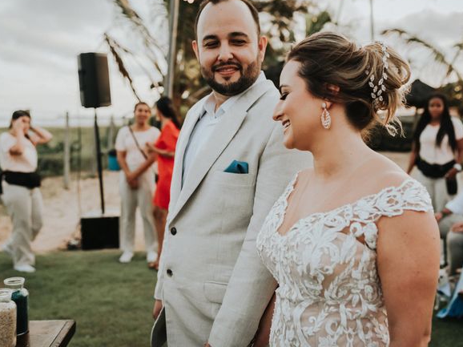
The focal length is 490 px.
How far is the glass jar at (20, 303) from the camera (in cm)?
199.1
